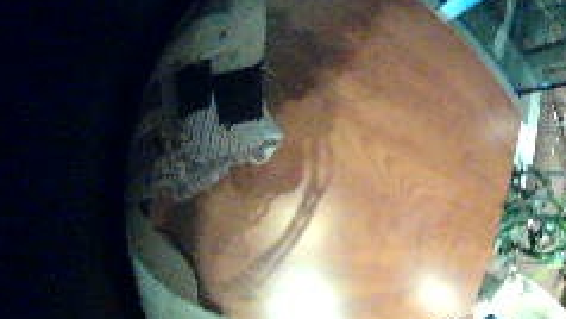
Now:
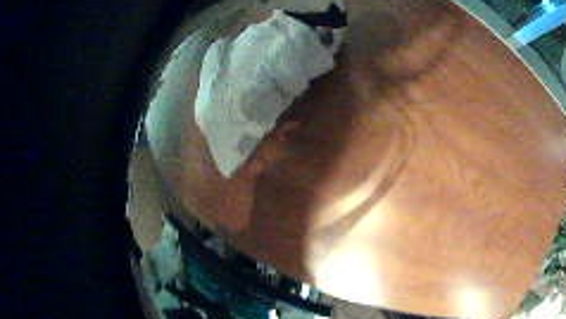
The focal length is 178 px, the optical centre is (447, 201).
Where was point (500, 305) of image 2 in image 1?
[456, 300]
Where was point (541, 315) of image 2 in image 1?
[504, 298]
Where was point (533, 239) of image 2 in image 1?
[480, 222]
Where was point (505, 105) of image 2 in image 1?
[423, 67]
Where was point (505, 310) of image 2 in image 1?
[462, 305]
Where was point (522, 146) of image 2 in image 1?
[448, 113]
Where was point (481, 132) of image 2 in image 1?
[393, 96]
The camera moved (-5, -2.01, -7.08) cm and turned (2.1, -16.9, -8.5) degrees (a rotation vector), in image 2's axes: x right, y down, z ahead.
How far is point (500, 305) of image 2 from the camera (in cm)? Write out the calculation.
Match in image 1: (456, 300)
Lens distortion: too large to triangulate
Depth by eye ≈ 43.3 cm
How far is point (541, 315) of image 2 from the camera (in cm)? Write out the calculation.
Match in image 1: (504, 298)
Lens distortion: too large to triangulate
Depth by eye ≈ 67.1 cm
